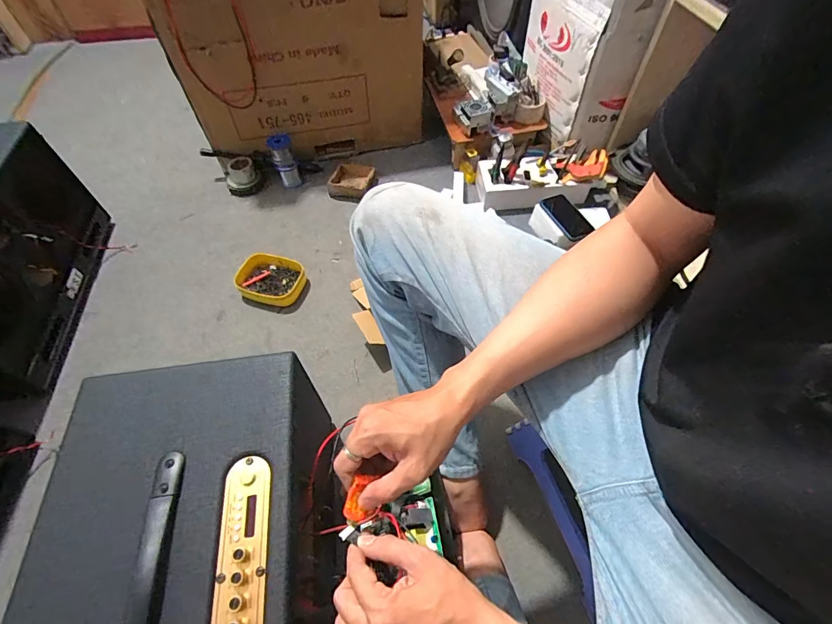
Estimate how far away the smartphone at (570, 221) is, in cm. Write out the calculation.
Edge pixels: (549, 197), (584, 238)
True size parallel to the image plane ~ 12.7 cm
Apparent size = sqrt((584 - 549)**2 + (238 - 197)**2) = 54 px
Focal length ~ 410 px
Depth = focal length * true size / apparent size = 410 * 12.7 / 54 = 96.4 cm
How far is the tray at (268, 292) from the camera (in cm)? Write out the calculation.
Edge pixels: (233, 280), (307, 280)
True size parallel to the image plane ~ 17.2 cm
Apparent size = 307 - 233 = 74 px
Depth = focal length * true size / apparent size = 410 * 17.2 / 74 = 95.3 cm
